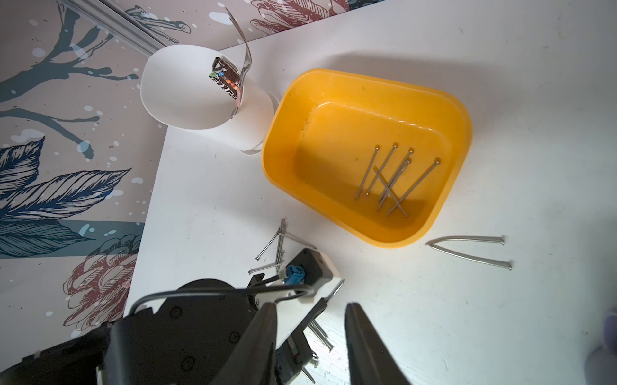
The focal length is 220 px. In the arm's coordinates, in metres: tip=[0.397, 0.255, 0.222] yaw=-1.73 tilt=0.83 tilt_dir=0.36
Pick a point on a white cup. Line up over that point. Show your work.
White cup: at (185, 100)
Spot straight below the gripper: (388, 269)
Gap right in the picture ≈ -0.263 m
Gap up in the picture ≈ 0.230 m
Picture right, in the arm's axes = (cos(yaw), sin(yaw)) = (cos(-1.73), sin(-1.73)) = (-0.159, -0.987)
Picture up, in the arm's axes = (-sin(yaw), cos(yaw)) = (0.987, -0.159)
Move = gap right * picture right + gap up * picture up = -0.263 * (-0.159, -0.987) + 0.230 * (0.987, -0.159) = (0.269, 0.223) m
Target = tip + move = (0.397, 0.255) + (0.269, 0.223) = (0.666, 0.478) m
Length of the move = sqrt(0.269^2 + 0.223^2) = 0.349 m
Already lined up (within 0.02 m)? 0.349 >= 0.02, so no
